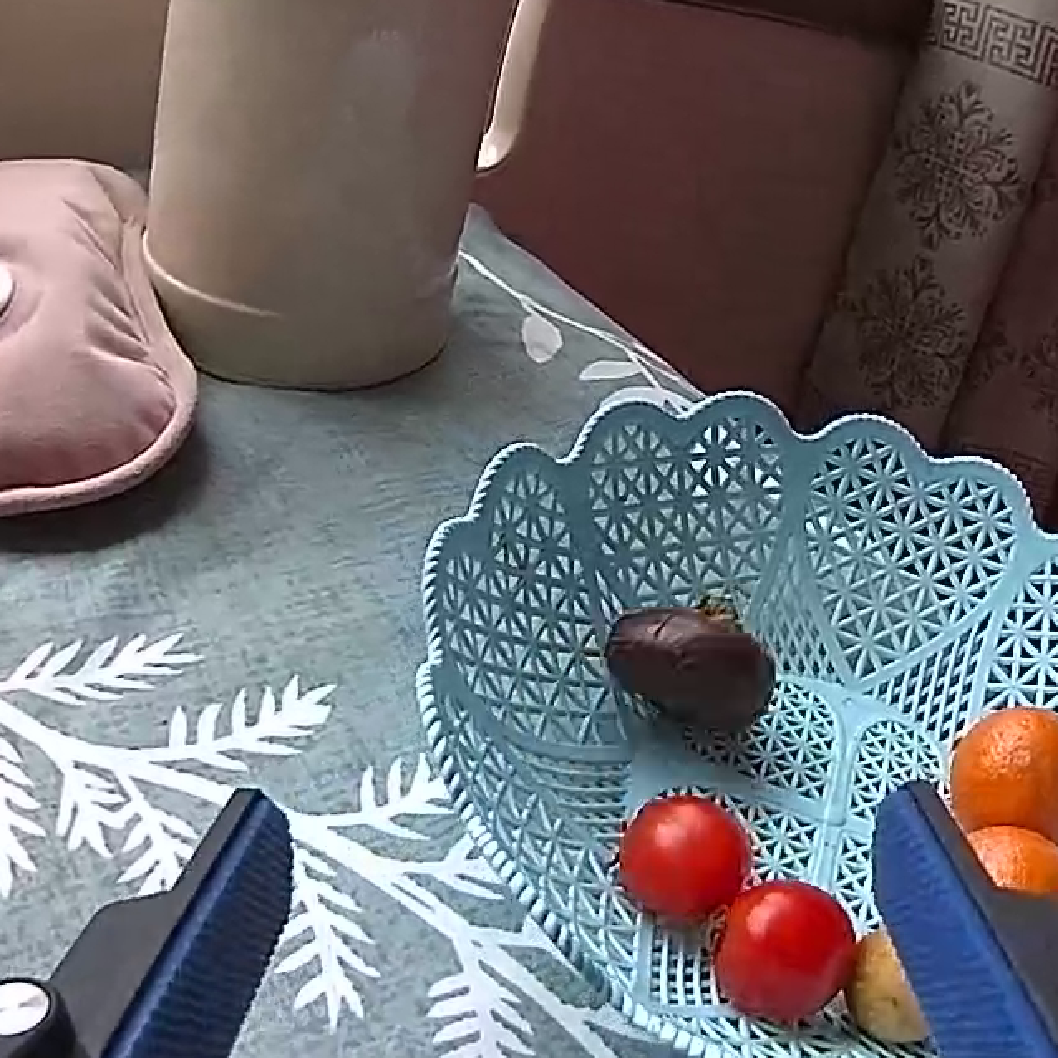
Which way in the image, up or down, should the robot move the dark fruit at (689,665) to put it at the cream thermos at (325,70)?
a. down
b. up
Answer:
b
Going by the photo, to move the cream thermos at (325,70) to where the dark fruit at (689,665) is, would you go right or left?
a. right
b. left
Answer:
a
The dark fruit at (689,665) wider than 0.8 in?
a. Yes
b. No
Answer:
a
